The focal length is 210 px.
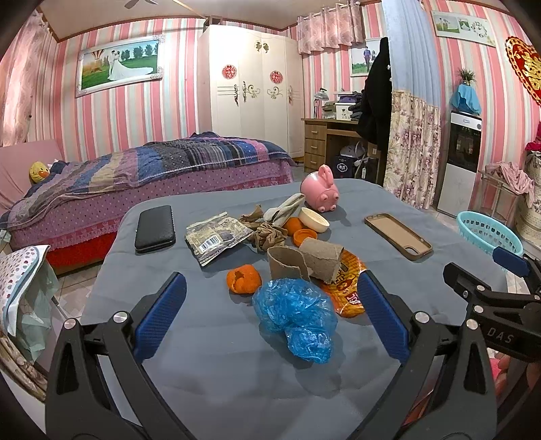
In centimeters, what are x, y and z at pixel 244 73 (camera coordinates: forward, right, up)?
(233.5, -34.9, 190.8)

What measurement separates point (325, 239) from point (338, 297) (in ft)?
0.448

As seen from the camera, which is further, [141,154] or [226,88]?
[226,88]

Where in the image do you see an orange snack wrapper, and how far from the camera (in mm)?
(345, 287), 234 mm

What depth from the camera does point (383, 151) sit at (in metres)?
1.607

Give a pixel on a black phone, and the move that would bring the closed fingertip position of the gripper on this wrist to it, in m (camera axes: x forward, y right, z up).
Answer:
[155,228], offset (0.231, -0.223, 0.009)

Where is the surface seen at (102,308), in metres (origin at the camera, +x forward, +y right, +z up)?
(0.195, -0.228, -0.126)

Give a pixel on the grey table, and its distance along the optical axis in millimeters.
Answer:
(209, 345), 178 millimeters

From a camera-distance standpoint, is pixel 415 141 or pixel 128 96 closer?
pixel 415 141

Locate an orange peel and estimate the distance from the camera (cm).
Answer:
(243, 278), 24.4 cm

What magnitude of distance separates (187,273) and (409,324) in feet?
0.919

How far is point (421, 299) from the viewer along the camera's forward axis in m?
0.209

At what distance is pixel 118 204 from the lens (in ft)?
2.988

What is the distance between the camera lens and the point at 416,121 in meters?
1.051

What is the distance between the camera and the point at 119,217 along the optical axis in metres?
0.934

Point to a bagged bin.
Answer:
[20, 291]

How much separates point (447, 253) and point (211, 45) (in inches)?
117.80

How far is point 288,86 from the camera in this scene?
2774mm

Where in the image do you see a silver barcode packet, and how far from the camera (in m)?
[214, 237], 0.316 m

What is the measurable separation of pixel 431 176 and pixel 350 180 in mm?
1337

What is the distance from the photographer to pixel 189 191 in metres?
1.140

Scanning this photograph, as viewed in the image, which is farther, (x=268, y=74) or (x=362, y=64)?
(x=268, y=74)

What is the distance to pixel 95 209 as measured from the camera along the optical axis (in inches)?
32.80
